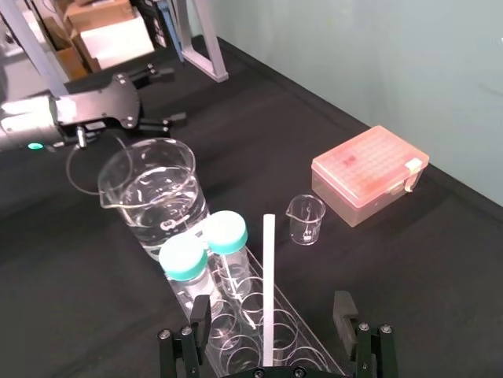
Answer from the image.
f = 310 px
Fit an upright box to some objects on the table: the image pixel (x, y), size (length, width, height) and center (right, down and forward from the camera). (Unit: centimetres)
small glass beaker: [306, 213], [4.2, 3.9, 4.9], [6.2, 3.8, 35.8] cm

